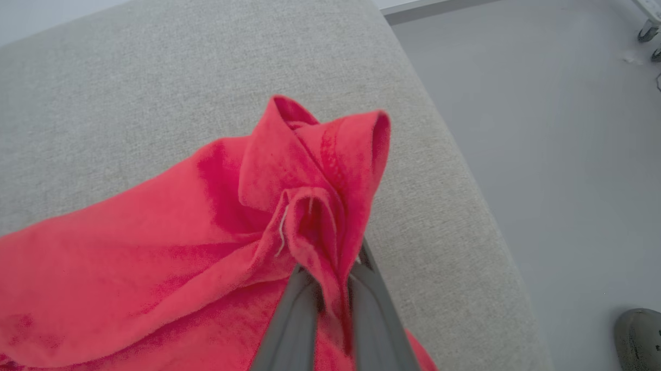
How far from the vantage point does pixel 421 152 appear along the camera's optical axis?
7.52 inches

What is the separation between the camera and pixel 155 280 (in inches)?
5.84

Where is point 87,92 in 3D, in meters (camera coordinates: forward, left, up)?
(0.218, 0.206, 0.079)

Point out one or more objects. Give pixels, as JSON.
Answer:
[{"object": "grey shoe", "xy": [647, 341]}, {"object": "pale floor", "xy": [553, 125]}, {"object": "garment", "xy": [308, 194]}]

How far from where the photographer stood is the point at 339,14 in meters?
0.254

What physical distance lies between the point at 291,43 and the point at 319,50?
1.03 inches

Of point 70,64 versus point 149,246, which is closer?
point 149,246

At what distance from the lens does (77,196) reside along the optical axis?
0.181 metres

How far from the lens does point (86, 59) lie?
23.6cm

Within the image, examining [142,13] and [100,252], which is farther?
[142,13]

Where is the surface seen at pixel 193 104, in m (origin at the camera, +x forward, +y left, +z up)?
(0.209, 0.108, 0.064)

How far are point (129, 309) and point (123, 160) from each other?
106 mm

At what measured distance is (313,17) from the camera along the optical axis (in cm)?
25.3

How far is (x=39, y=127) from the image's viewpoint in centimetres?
20.5

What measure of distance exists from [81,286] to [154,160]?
8.8cm

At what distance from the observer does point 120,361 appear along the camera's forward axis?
0.142 meters

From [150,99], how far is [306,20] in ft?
0.512
